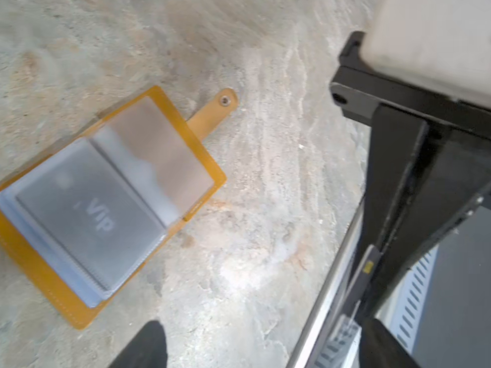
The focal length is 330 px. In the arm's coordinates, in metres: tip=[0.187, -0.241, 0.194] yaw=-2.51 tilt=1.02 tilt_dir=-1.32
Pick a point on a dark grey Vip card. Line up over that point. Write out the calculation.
Dark grey Vip card: at (78, 198)
Where the gripper would land: (121, 328)
Gap right in the picture ~ -0.046 m
Gap up in the picture ~ 0.079 m
Picture right, in the arm's axes = (cos(yaw), sin(yaw)) = (cos(-2.51), sin(-2.51)) = (-0.807, -0.590)
Picture up, in the arm's axes = (-sin(yaw), cos(yaw)) = (0.590, -0.807)
Move = gap right * picture right + gap up * picture up = -0.046 * (-0.807, -0.590) + 0.079 * (0.590, -0.807) = (0.084, -0.037) m
New position = tip + move = (0.187, -0.241) + (0.084, -0.037) = (0.271, -0.278) m
Length of the move = sqrt(0.084**2 + (-0.037)**2) = 0.092 m
Already lined up (within 0.02 m)? 0.092 >= 0.02, so no
